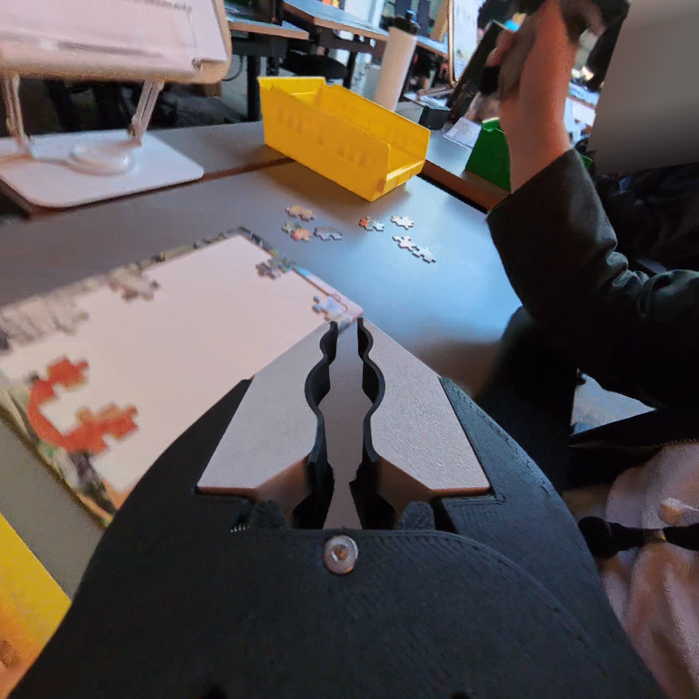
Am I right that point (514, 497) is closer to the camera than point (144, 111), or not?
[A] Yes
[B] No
A
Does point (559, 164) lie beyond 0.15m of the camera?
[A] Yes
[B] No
A
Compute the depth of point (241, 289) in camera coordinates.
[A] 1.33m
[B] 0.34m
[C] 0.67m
B
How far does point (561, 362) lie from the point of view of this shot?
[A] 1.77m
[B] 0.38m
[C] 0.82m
B
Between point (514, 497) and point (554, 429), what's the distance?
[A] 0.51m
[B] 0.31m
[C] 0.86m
B
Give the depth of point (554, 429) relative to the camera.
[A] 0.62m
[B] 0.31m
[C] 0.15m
B
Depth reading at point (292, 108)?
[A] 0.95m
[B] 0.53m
B
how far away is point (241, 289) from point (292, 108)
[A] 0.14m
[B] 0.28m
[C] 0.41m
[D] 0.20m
C
